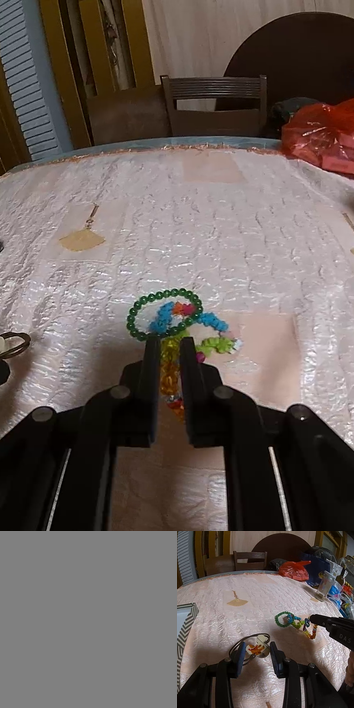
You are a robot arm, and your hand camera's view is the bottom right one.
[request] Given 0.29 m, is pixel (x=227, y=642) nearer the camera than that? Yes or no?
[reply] yes
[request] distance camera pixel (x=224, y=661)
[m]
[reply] 0.068
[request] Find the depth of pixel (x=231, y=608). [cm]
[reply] 25.0
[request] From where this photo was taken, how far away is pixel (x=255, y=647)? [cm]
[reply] 11.8
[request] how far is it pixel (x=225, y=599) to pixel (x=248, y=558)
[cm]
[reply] 77.4
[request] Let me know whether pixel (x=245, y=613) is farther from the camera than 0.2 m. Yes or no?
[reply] yes
